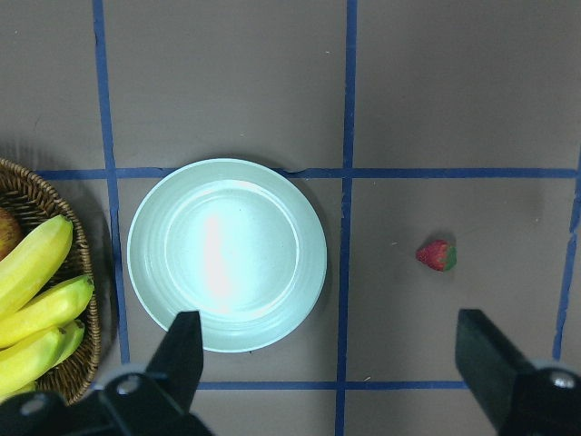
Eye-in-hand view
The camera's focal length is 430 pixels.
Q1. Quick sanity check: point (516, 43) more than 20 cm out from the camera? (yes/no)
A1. Yes

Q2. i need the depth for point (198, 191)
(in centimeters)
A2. 42 cm

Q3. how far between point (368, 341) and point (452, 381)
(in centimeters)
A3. 11 cm

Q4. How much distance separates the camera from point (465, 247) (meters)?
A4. 0.44 m

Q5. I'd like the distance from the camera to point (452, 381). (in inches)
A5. 19 in

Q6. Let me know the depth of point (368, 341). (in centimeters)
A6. 47 cm

